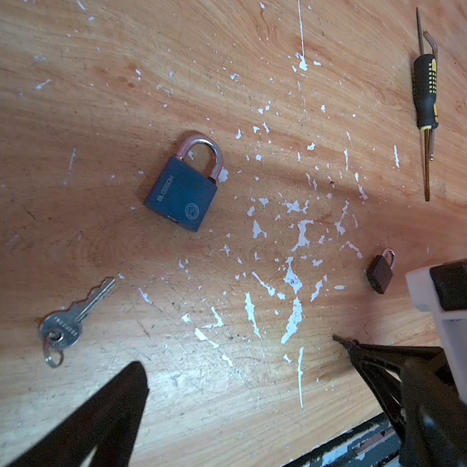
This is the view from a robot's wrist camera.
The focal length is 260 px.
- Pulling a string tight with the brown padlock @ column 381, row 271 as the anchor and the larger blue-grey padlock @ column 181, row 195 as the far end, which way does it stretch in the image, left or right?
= left
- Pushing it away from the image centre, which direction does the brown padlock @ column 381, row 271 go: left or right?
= right
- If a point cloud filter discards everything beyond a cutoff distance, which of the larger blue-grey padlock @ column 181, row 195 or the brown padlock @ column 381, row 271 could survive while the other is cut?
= the larger blue-grey padlock
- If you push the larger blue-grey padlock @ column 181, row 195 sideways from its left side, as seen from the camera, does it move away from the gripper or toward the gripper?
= toward the gripper
